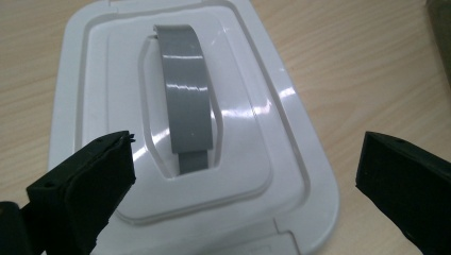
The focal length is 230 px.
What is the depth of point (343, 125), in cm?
17.1
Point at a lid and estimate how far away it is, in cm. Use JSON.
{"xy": [255, 84], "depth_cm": 17.7}
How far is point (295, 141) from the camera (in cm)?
15.4
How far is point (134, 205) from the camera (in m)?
0.131
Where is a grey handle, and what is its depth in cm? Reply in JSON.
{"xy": [185, 100], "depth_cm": 13.1}
